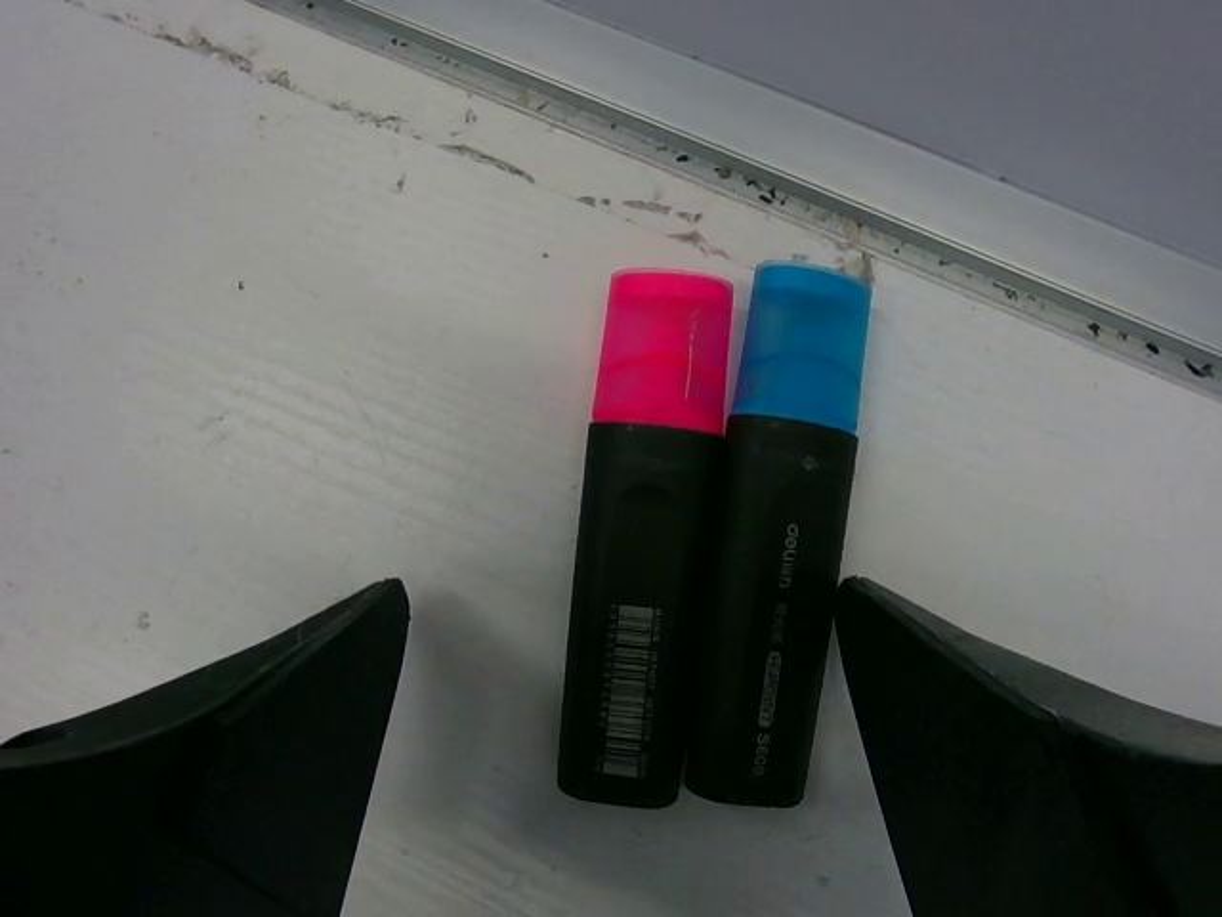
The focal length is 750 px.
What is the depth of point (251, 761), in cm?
8.6
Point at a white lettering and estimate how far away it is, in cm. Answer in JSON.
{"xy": [787, 554], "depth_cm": 14.3}
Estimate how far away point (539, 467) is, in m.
0.163
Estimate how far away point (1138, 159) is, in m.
0.162
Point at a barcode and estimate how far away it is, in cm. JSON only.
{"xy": [621, 700], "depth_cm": 14.2}
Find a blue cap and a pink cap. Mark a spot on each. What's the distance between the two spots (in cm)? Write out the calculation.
Blue cap: at (804, 342), depth ≈ 14.9 cm
Pink cap: at (667, 346), depth ≈ 14.9 cm
Offset across the image ≈ 2.7 cm
Depth offset = 14.9 − 14.9 = 0.0 cm
Distance = √(offset across the image² + depth offset²) = √(2.7² + 0.0²) = 2.7 cm
